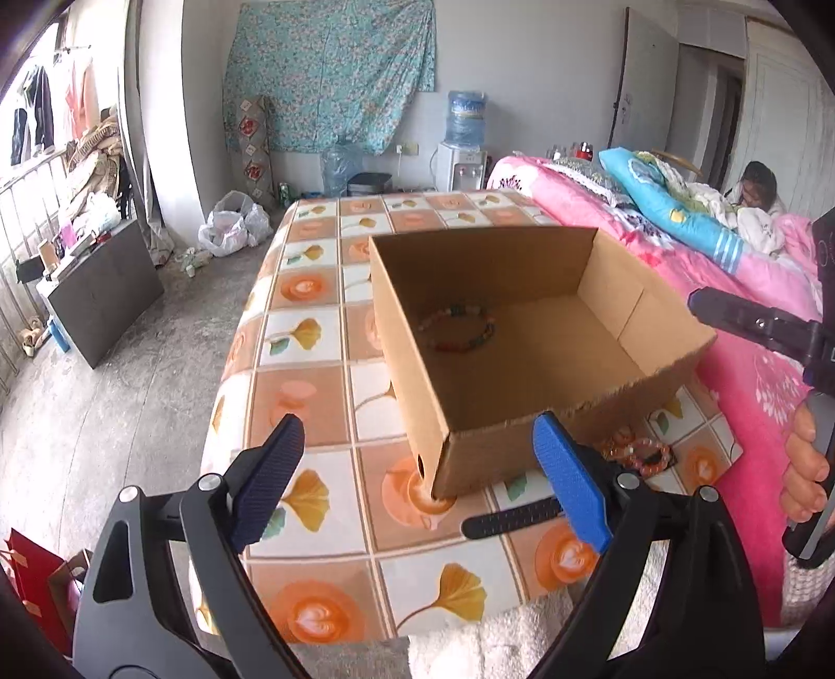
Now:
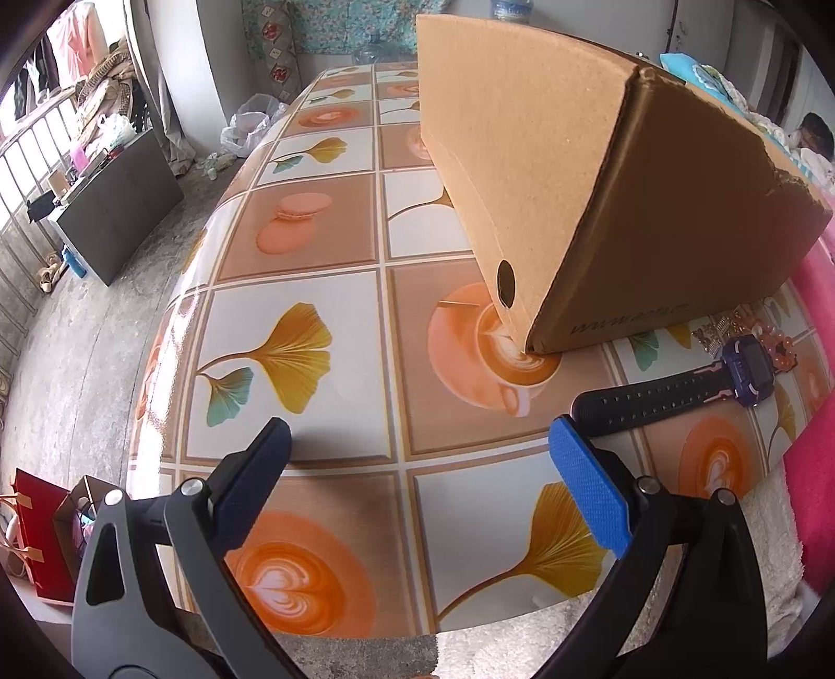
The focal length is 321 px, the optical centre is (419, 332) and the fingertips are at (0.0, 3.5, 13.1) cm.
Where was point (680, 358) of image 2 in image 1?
[542, 488]
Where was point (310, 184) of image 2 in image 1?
[299, 372]
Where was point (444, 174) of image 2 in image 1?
[390, 371]
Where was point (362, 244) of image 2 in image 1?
[340, 429]
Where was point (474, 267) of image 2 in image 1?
[408, 446]
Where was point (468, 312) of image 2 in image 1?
[404, 475]
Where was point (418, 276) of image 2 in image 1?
[375, 453]
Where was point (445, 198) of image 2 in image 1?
[391, 391]
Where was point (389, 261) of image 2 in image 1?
[357, 443]
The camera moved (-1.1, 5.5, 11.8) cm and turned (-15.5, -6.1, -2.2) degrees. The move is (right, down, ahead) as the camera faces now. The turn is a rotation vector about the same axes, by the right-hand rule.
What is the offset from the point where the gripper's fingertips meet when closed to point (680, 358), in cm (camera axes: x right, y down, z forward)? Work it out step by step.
Match in image 1: (542, 488)
Lens distortion: too large to triangulate
Depth by eye ≈ 12.6 cm
Right of the camera ≈ 13.6 cm
Down from the camera ≈ 1.3 cm
Offset = (right, down, depth) - fingertips = (13.6, 1.3, 12.6) - (0.0, 3.5, 13.1) = (13.6, -2.2, -0.5) cm
If I closed now, would that point be between the fingertips? no
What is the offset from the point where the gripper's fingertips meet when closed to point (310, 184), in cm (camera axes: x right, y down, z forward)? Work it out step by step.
Match in image 1: (299, 372)
Lens distortion: too large to triangulate
Depth by eye ≈ 20.0 cm
Right of the camera ≈ -7.7 cm
Down from the camera ≈ -10.4 cm
Offset = (right, down, depth) - fingertips = (-7.7, -10.4, 20.0) - (0.0, 3.5, 13.1) = (-7.7, -13.9, 6.9) cm
If I closed now, would that point be between the fingertips? no
